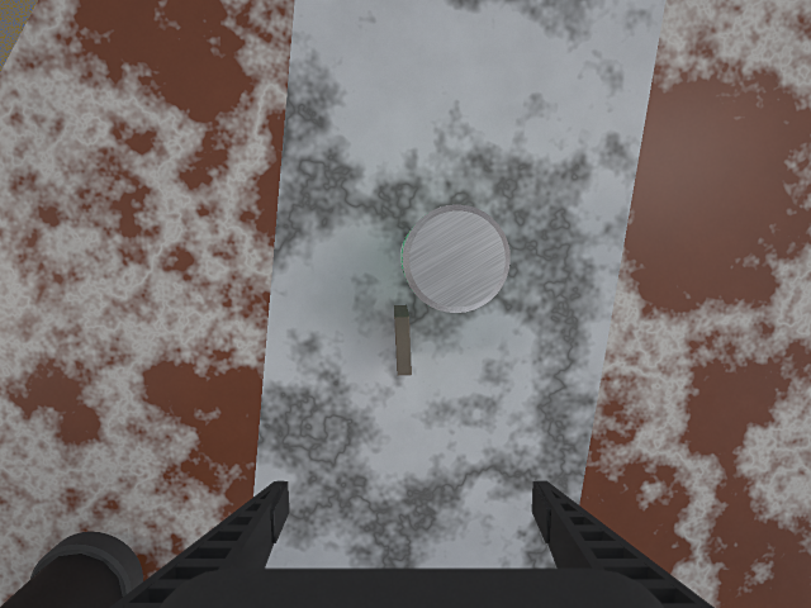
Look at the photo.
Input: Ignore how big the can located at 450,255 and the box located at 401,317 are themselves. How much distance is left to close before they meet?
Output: about 17mm
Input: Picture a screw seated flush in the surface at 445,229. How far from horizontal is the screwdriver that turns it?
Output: about 90 degrees
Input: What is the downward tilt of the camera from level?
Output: about 83 degrees
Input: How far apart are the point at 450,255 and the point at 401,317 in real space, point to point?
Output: about 76mm
